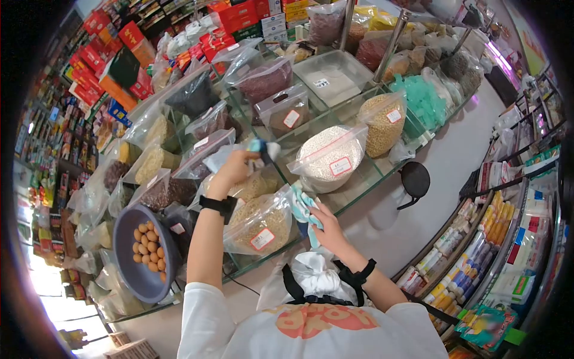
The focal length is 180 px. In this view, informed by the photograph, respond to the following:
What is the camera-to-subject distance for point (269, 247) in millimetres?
488

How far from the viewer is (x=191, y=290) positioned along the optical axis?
24.8 centimetres

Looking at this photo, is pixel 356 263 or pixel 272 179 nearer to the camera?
pixel 356 263

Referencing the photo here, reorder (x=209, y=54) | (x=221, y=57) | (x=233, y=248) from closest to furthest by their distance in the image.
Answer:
(x=233, y=248) < (x=221, y=57) < (x=209, y=54)

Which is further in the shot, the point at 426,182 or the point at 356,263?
the point at 426,182

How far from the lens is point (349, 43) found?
71.0 centimetres

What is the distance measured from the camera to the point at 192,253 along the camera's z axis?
0.307m

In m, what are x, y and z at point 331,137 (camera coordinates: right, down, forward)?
(0.115, -0.121, 0.531)

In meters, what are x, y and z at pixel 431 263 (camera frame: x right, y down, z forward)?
(1.106, 0.682, 1.040)

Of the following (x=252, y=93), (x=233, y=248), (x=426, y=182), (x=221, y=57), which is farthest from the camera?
(x=426, y=182)

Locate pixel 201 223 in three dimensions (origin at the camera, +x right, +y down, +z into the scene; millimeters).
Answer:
(-183, 91, 329)

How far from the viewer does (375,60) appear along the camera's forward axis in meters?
0.765

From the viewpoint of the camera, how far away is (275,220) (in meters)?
0.499

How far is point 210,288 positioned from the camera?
262 millimetres

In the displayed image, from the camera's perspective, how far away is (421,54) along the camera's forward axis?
28.19 inches

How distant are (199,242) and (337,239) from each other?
0.301m

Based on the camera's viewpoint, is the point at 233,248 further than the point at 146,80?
No

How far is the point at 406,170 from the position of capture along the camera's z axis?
1.143 meters

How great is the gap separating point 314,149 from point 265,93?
10.89 inches

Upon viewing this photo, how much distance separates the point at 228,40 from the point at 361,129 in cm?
153.9

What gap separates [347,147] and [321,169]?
110mm

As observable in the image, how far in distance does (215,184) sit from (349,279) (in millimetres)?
392

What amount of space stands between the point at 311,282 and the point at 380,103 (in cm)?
60.3
